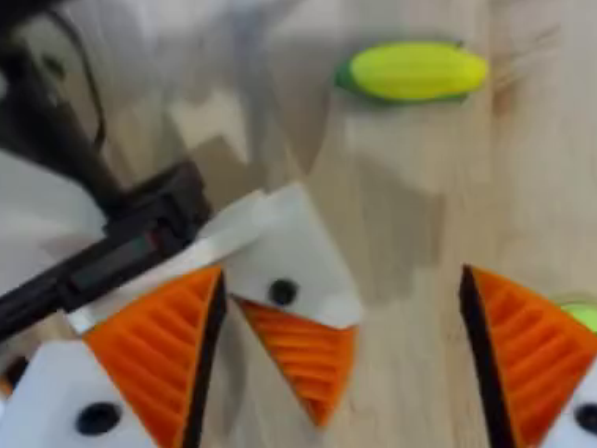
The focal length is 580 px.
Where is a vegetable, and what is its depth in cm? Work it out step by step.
Position in the image: (413, 68)
Edge pixels: (336, 73), (485, 73)
Span in pixels = 485 - 336 = 149 px
Physical span: about 8.9 cm
Depth = focal length * physical span / span in pixels = 580 * 8.9 / 149 = 34.6 cm
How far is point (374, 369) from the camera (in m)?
0.43
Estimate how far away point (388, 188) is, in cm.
38.4
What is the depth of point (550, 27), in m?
0.36
